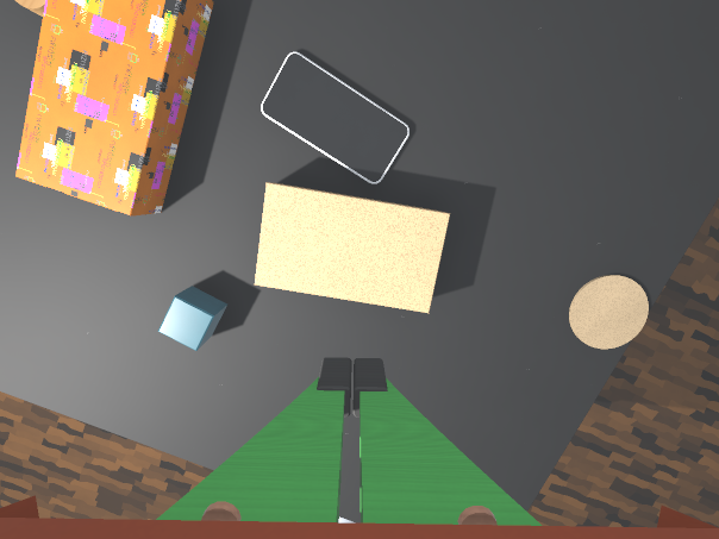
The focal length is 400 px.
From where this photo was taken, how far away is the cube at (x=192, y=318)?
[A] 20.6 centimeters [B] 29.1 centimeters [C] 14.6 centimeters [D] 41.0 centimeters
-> D
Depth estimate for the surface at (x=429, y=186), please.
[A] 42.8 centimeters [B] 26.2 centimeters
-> A
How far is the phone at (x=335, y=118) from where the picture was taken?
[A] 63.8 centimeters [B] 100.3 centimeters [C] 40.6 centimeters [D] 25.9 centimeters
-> C
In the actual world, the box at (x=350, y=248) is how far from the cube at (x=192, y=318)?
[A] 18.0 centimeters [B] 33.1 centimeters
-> A
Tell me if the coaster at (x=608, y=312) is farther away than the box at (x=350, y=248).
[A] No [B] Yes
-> B
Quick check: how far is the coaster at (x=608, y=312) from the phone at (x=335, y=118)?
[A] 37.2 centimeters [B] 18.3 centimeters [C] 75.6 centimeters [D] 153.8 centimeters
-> A
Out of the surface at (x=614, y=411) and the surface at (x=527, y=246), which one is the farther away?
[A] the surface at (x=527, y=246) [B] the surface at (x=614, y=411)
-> B
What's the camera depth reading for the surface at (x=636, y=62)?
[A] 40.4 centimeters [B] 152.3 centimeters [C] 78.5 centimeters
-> A
